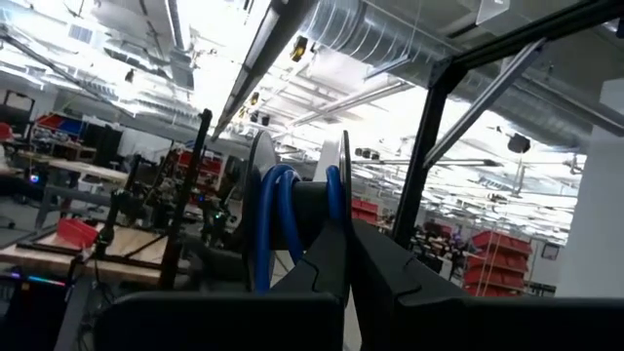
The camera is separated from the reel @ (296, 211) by 11.5 centimeters.
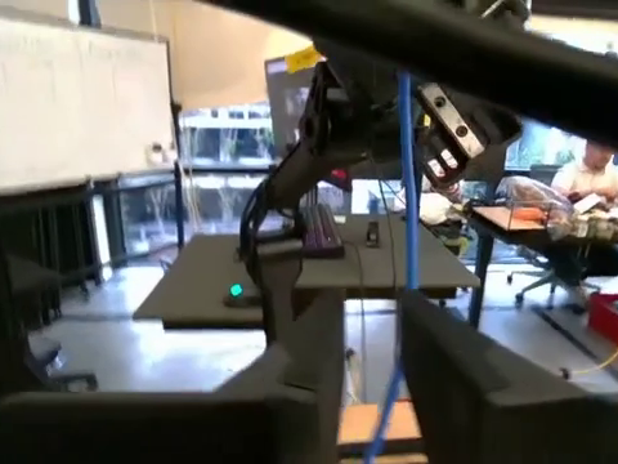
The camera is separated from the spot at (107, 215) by 309.6 centimeters.
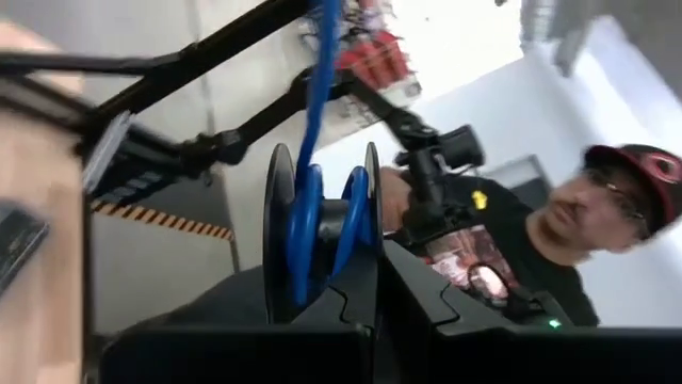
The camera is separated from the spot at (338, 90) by 73.9 centimeters.
